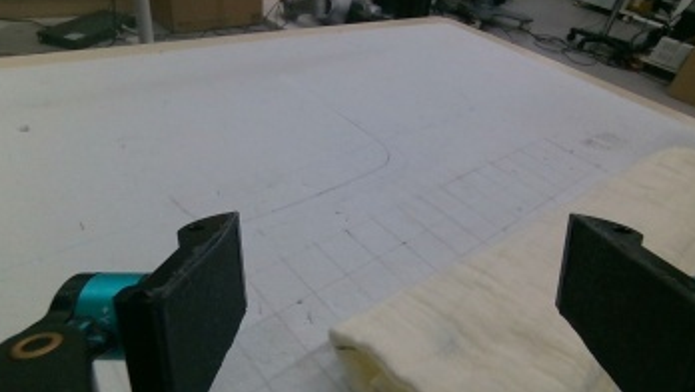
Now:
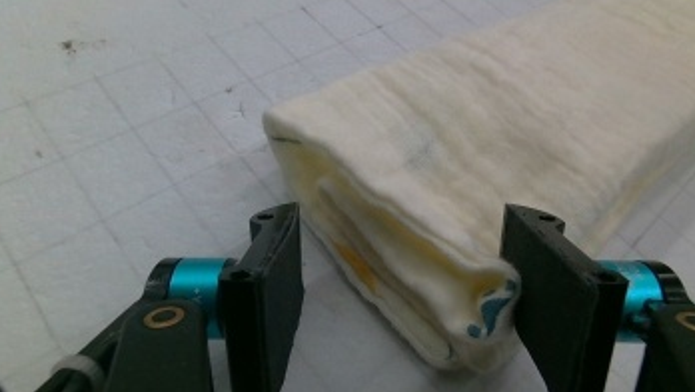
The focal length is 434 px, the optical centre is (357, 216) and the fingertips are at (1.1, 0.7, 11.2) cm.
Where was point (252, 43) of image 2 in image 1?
[313, 261]
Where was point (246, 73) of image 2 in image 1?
[311, 287]
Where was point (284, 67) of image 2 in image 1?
[338, 280]
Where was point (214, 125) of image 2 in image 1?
[291, 331]
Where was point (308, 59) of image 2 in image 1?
[354, 272]
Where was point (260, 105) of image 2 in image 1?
[323, 313]
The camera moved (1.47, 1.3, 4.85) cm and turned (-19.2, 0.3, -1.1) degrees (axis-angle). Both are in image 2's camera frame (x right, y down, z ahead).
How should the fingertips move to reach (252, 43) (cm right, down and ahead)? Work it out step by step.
In image 1: (313, 261)
Lens distortion: small
With the camera's turn undone = (313, 261) rotated by (19.2, -0.3, 1.1) degrees = (310, 113)
Parallax in y = 113 - 43 = 70 px
Pixels from centre = 113 - 216 = -103 px
Depth = (focal length · move down - pixels from centre · move ahead) / parallax = (434 · 1.3 - (-103) · 4.85) / 70 = (564.2 - (-499.55)) / 70 = 1063.75 / 70 = 15.2 cm
Right of the camera = (x - centre x) · depth / focal length = (252 - 357) · 15.2 / 434 = -3.7 cm
Down from the camera = (y - centre y) · depth / focal length = (43 - 216) · 15.2 / 434 = -6.1 cm
From the fingertips = (right, down, depth) - fingertips = (-3.7, -6.1, 15.2) - (1.1, 0.7, 11.2) = (-4.8, -6.8, 4.0) cm
Between the fingers? no
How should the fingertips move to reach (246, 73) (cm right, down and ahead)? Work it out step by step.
In image 1: (311, 287)
Lens distortion: small
With the camera's turn undone = (311, 287) rotated by (19.2, -0.3, 1.1) degrees = (309, 139)
Parallax in y = 139 - 73 = 66 px
Pixels from centre = 139 - 216 = -77 px
Depth = (focal length · move down - pixels from centre · move ahead) / parallax = (434 · 1.3 - (-77) · 4.85) / 66 = (564.2 - (-373.45)) / 66 = 937.65 / 66 = 14.2 cm
Right of the camera = (x - centre x) · depth / focal length = (246 - 357) · 14.2 / 434 = -3.6 cm
Down from the camera = (y - centre y) · depth / focal length = (73 - 216) · 14.2 / 434 = -4.7 cm
From the fingertips = (right, down, depth) - fingertips = (-3.6, -4.7, 14.2) - (1.1, 0.7, 11.2) = (-4.7, -5.4, 3.0) cm
Between the fingers? no
